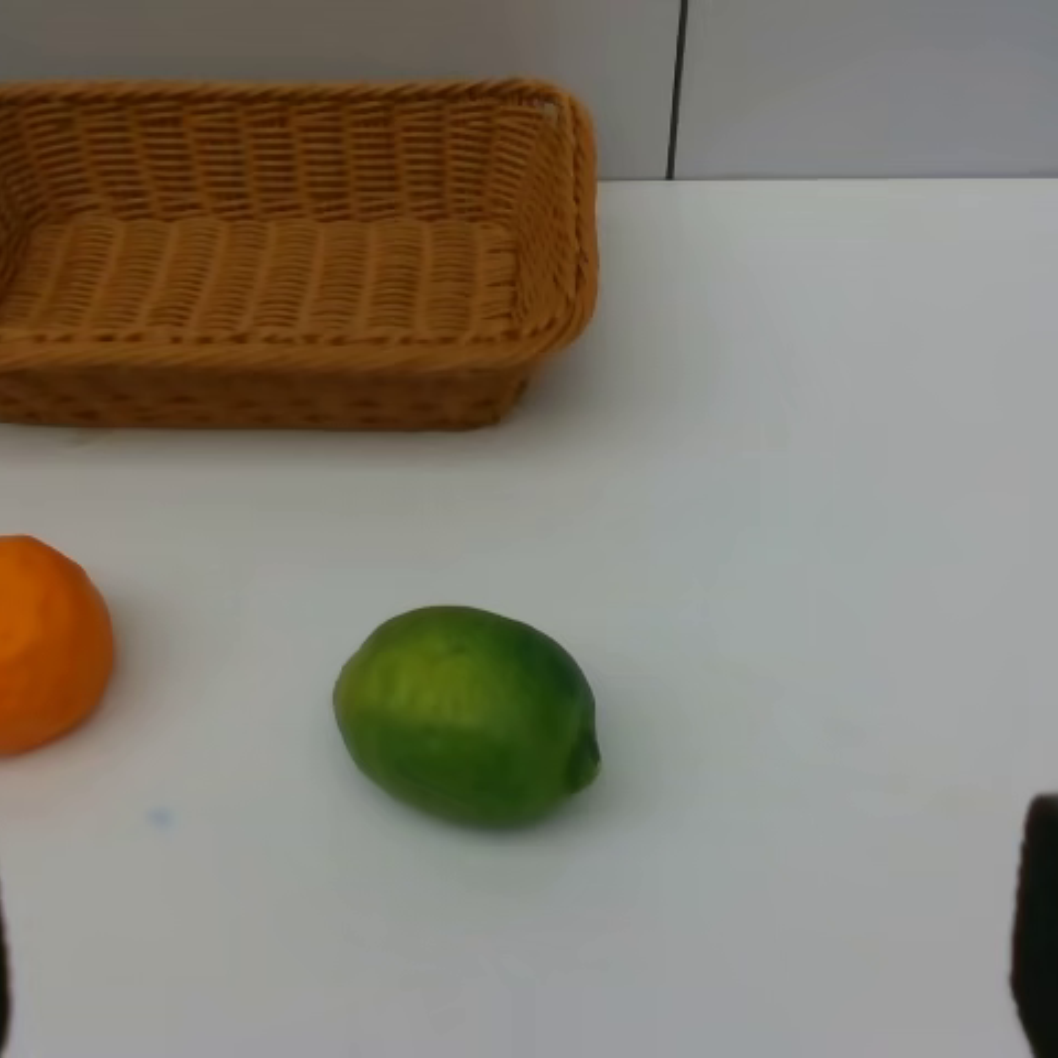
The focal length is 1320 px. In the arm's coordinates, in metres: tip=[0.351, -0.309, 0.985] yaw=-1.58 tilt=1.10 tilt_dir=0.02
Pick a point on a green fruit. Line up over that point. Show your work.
Green fruit: pixel (461, 706)
Going straight down, the gripper lands: below the picture
Error right in the picture ≈ -0.016 m
Error up in the picture ≈ 0.160 m
Picture right, in the arm's axes = (cos(yaw), sin(yaw)) = (cos(-1.58), sin(-1.58)) = (-0.009, -1.000)
Picture up, in the arm's axes = (-sin(yaw), cos(yaw)) = (1.000, -0.009)
Move = error right × picture right + error up × picture up = -0.016 × (-0.009, -1.000) + 0.160 × (1.000, -0.009) = (0.160, 0.015) m
Goal = tip + move = (0.351, -0.309) + (0.160, 0.015) = (0.511, -0.294) m
Length of the move = √(0.160² + 0.015²) = 0.161 m
Lined up before the move (within 0.02 m)? 0.161 ≥ 0.02, so no
